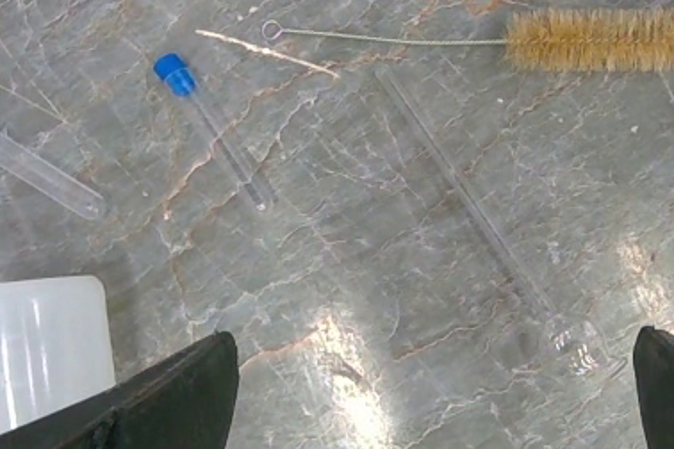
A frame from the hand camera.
**Question:** If you swept your gaze across the photo from one side edge to the other, which edge, right or left, should you start from to reach the tube brush at column 576, row 38 as late as possible?
**Answer:** left

**Question:** Which side should I shove the blue-capped tubes at column 211, row 123 from, left or right, so it slides out of the frame across the more distant side edge?
**Answer:** left

